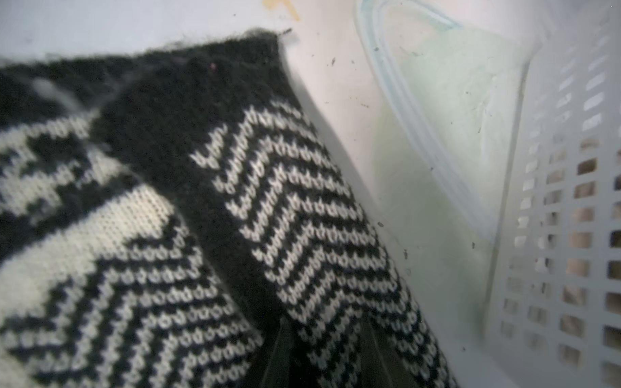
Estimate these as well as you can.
**Question:** Checking: how far is point (522, 155) from point (86, 94)? Give it in cm. No need to be exact. Say it as you would aloud.
**Answer:** twenty-three centimetres

**Question:** Pick the nearer of point (314, 292) and point (414, 100).
**Answer:** point (314, 292)

**Question:** Give me the range from the camera to point (86, 94). Give it in cm. No need to be exact. Say it as you would aloud.
**Answer:** eight centimetres

**Question:** What depth would a depth sensor at the camera report for point (508, 2)? Give it in cm. No need to be exact. Say it as you would aloud.
**Answer:** seventeen centimetres

